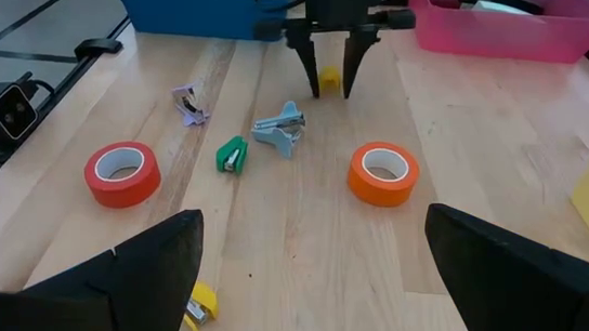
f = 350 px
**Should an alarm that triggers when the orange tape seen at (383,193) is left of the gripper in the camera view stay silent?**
yes

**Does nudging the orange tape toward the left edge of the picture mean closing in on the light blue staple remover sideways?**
yes

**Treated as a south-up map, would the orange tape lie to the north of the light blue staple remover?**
yes

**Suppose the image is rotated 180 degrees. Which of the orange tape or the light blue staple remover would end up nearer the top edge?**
the orange tape

